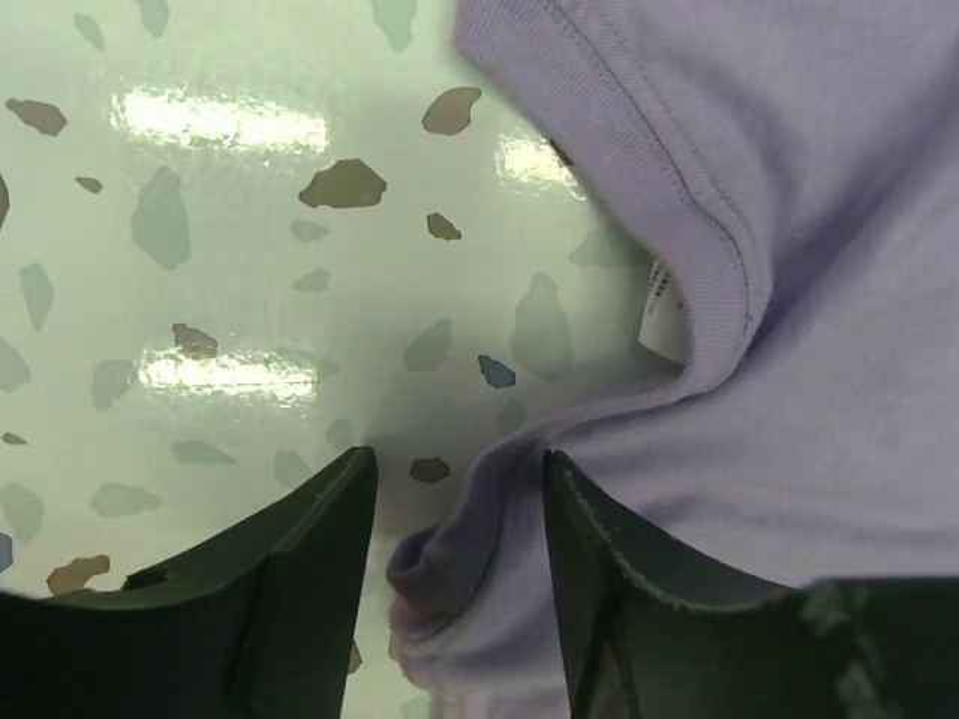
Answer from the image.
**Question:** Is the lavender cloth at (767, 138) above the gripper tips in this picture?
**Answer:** yep

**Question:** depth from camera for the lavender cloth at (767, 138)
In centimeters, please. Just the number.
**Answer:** 13.5

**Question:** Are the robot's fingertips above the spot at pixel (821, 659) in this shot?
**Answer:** yep

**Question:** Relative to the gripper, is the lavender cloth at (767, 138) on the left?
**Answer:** nope

